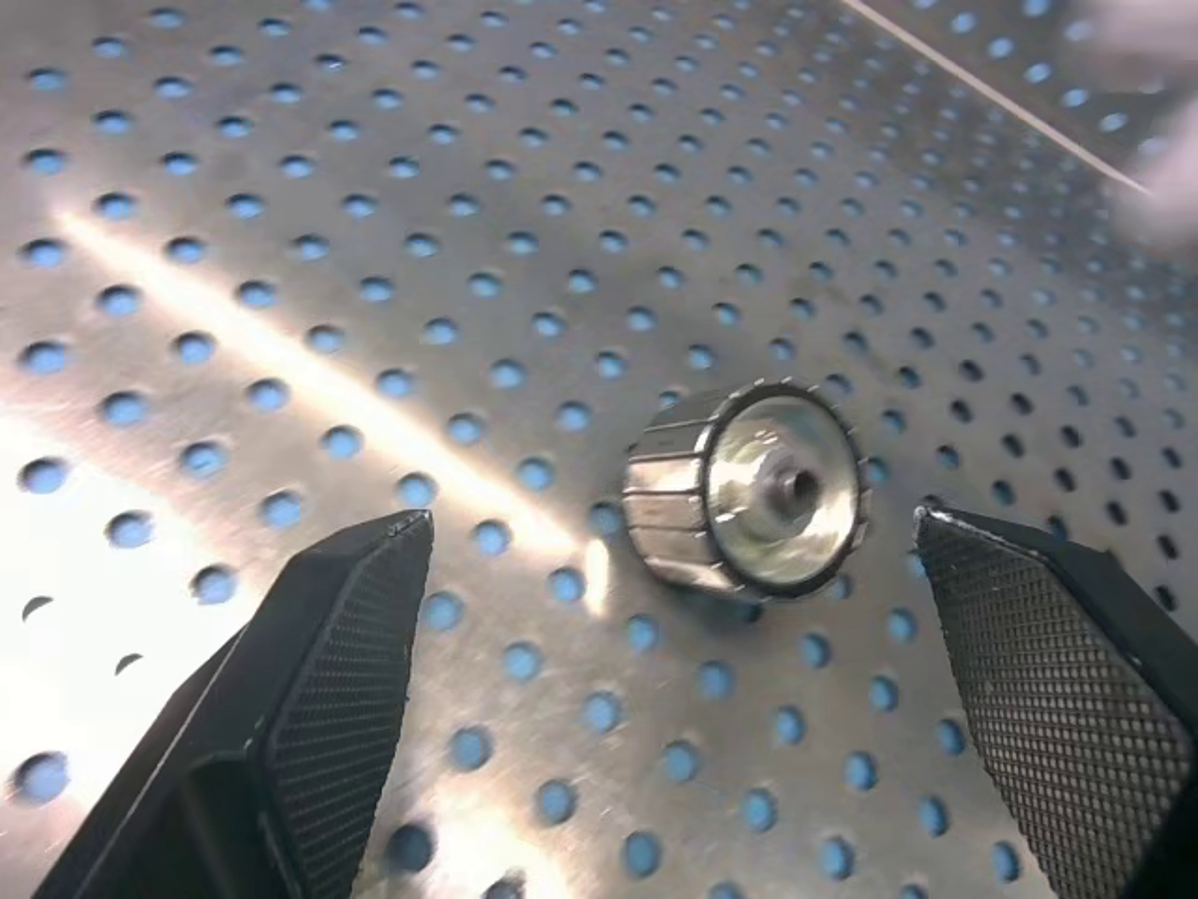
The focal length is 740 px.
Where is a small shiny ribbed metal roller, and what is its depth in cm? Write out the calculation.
Position in the image: (745, 497)
Opposite edges: (625, 514), (861, 474)
Apparent size = √((861 − 625)² + (514 − 474)²) = 239 px
Actual size ≈ 4.7 cm
Depth = focal length × actual size / apparent size = 740 × 4.7 / 239 = 14.6 cm
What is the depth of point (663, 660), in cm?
13.8
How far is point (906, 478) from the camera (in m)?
0.183
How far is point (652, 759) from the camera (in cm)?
13.0
